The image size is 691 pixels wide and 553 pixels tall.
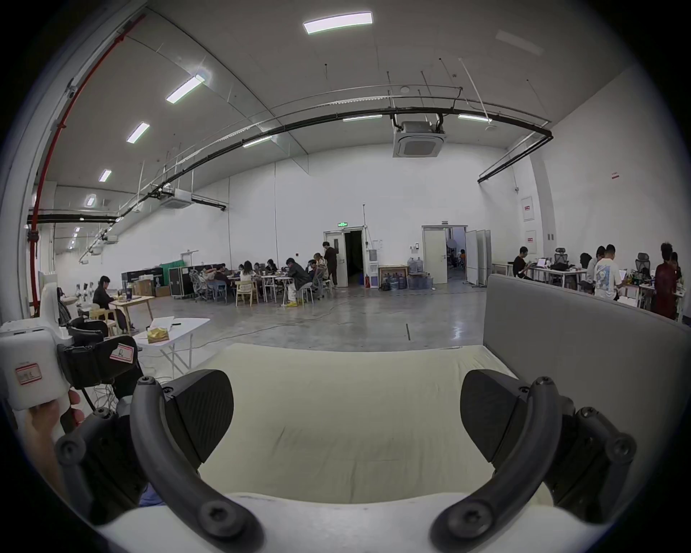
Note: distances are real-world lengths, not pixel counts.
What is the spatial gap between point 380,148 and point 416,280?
17.318 ft

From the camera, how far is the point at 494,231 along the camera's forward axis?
6.495 m

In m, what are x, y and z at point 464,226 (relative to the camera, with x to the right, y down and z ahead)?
(4.484, -1.904, 6.753)

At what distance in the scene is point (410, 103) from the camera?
4.064m

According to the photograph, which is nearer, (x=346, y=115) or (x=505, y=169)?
(x=346, y=115)

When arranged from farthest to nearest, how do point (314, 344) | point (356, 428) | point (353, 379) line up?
point (314, 344), point (353, 379), point (356, 428)

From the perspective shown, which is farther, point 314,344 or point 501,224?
point 501,224

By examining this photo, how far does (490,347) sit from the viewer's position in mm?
1088

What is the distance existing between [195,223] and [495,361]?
11.966m

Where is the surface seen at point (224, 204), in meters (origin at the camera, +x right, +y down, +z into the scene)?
(-5.722, -3.436, 8.258)

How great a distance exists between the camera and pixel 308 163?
748.8 centimetres

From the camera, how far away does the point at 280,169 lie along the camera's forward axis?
7690mm

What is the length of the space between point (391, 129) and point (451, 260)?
560.6 cm

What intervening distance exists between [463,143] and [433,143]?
16.059 feet

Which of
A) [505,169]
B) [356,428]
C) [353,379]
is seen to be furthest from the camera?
[505,169]

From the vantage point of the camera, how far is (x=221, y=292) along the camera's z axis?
5976 millimetres

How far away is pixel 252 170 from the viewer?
25.873 ft

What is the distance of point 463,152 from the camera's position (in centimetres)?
633.1

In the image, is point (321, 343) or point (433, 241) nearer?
point (321, 343)

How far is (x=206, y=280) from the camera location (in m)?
5.681

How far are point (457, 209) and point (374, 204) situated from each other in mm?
3215

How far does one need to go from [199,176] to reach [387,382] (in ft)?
34.847

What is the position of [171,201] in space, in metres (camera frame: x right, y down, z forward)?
(-5.340, -2.324, 4.511)
